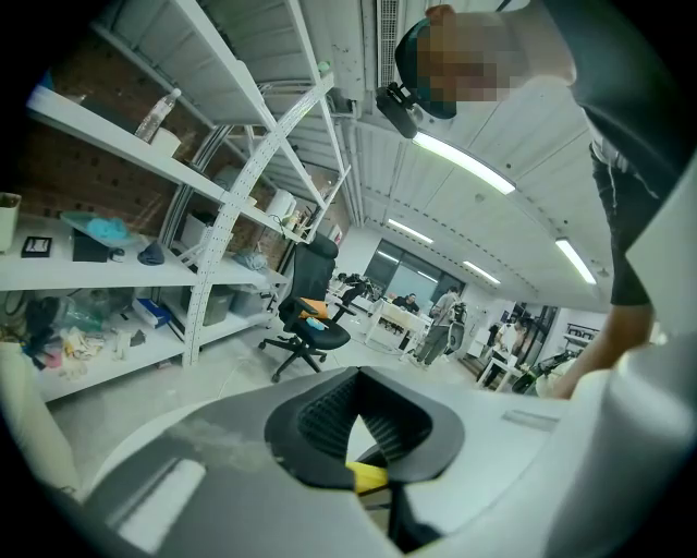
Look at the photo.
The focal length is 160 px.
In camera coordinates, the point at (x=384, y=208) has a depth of 3.8 meters.
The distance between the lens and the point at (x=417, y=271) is 4.5 meters.
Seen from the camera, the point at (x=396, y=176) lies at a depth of 2.5 meters.
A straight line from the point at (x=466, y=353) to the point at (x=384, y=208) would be 4.8 meters long.
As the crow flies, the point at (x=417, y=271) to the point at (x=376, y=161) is 3.1 meters.
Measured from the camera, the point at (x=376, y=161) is 2.4 meters away.
